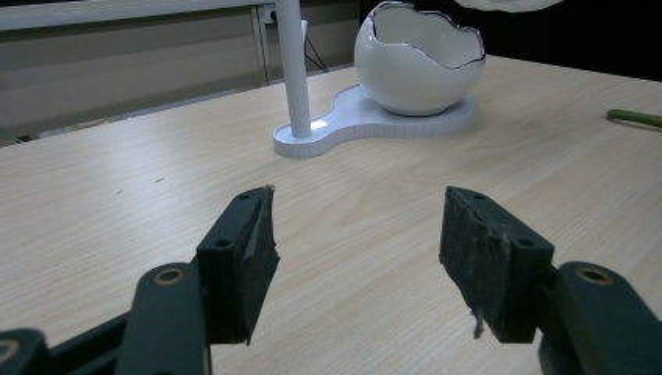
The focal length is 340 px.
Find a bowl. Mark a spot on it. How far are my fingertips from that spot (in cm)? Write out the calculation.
Where the fingertips would meet: at (361, 206), depth ≈ 11.2 cm
Bowl: at (419, 55), depth ≈ 30.3 cm
Ahead = object depth − fingertip depth = 30.3 − 11.2 = 19.1 cm
Right of the fingertips ≈ 7.0 cm
Down from the fingertips ≈ -12.5 cm
Distance = √(ahead² + right² + down²) = √(19.1² + 7.0² + (-12.5)²) = 23.9 cm
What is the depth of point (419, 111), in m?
0.348
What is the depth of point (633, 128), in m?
0.342
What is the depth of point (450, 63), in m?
0.378
